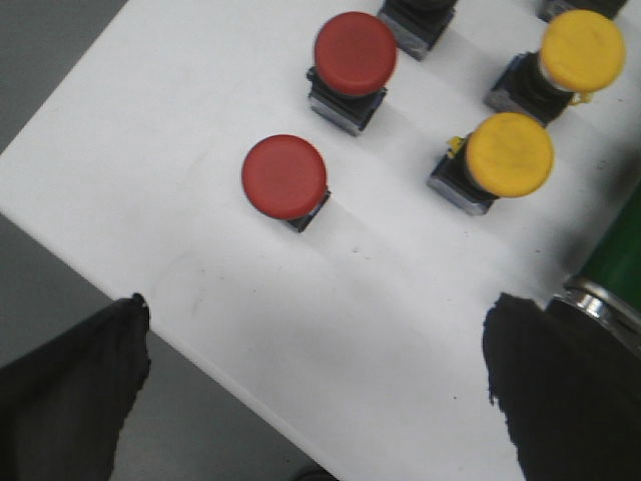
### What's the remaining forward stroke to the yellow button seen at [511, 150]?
Around 11.9 centimetres forward.

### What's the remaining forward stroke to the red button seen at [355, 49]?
Around 13.7 centimetres forward.

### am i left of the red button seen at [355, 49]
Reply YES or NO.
YES

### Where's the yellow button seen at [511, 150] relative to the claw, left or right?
Right, that's it.

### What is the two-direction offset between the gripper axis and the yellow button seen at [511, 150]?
Shift 8.6 centimetres right and 2.3 centimetres up.

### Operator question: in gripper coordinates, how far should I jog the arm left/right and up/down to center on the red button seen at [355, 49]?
You'd move 1.7 centimetres right and 6.6 centimetres up.

